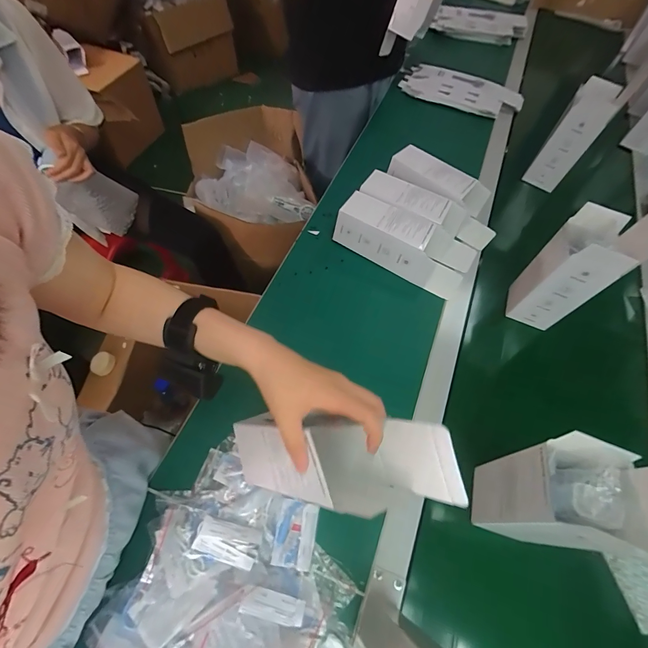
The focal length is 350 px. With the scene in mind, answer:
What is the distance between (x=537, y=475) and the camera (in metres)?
0.357

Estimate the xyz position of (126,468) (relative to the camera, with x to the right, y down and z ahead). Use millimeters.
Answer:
(-224, 165, 396)

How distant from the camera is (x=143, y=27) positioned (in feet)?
5.751

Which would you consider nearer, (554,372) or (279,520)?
(279,520)

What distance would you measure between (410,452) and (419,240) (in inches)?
15.82

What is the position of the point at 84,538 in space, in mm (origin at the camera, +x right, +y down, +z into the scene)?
(-207, 186, 302)

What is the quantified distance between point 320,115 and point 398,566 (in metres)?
1.006

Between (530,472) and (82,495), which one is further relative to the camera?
(530,472)

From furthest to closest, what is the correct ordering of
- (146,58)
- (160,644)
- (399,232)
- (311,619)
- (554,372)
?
(146,58) → (554,372) → (399,232) → (311,619) → (160,644)

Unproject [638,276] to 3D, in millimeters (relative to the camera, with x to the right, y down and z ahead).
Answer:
(616, -92, 683)

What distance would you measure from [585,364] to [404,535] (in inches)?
25.89

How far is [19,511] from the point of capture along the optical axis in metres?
0.184

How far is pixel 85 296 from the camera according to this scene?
12.58 inches

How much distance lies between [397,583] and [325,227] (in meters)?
0.570

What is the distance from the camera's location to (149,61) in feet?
6.103

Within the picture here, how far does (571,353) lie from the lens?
0.824m

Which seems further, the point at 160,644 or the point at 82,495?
the point at 160,644

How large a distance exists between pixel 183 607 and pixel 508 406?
84.1 centimetres

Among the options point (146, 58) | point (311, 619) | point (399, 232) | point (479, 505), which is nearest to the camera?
point (311, 619)

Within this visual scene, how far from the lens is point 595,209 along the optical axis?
496 millimetres

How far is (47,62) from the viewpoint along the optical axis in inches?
28.53

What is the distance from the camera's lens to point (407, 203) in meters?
0.643

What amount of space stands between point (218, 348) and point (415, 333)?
361 millimetres
